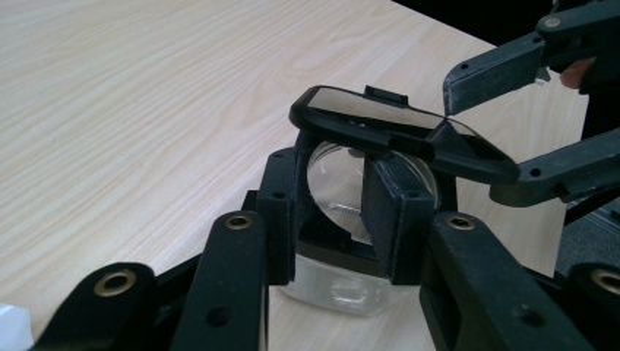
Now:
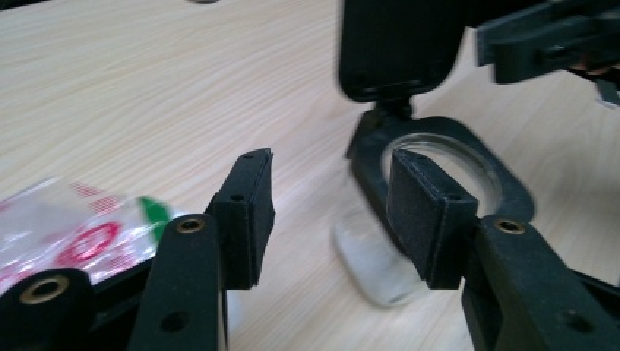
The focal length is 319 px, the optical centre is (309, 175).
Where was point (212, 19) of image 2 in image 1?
[103, 14]
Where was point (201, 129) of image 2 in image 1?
[84, 157]
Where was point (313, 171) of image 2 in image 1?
[224, 195]
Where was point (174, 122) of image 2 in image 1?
[49, 151]
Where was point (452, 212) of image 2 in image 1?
on the gripper
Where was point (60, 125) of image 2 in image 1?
out of view
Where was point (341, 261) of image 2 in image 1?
hidden
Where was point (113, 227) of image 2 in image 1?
out of view
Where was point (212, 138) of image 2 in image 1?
[99, 167]
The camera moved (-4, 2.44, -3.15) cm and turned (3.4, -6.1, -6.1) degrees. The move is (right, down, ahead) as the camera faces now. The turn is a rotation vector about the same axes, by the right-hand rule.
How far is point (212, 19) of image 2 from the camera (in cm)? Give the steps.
In image 1: (103, 14)
Lens distortion: small
Without the rotation = (103, 14) rotated by (-3.4, 6.1, 6.1) degrees = (168, 28)
Shift in x = 168 - 212 = -44 px
Pixels from centre = 168 - 309 = -141 px
Depth = (focal length * move right - pixels from centre * move ahead) / shift = (319 * (-4) - (-141) * (-3.15)) / (-44) = (-1276 - 444.15) / (-44) = -1720.15 / (-44) = 39.1 cm
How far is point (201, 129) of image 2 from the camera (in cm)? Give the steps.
In image 1: (84, 157)
Lens distortion: small
Without the rotation = (84, 157) rotated by (-3.4, 6.1, 6.1) degrees = (134, 156)
Shift in x = 134 - 201 = -67 px
Pixels from centre = 134 - 309 = -175 px
Depth = (focal length * move right - pixels from centre * move ahead) / shift = (319 * (-4) - (-175) * (-3.15)) / (-67) = (-1276 - 551.25) / (-67) = -1827.25 / (-67) = 27.3 cm
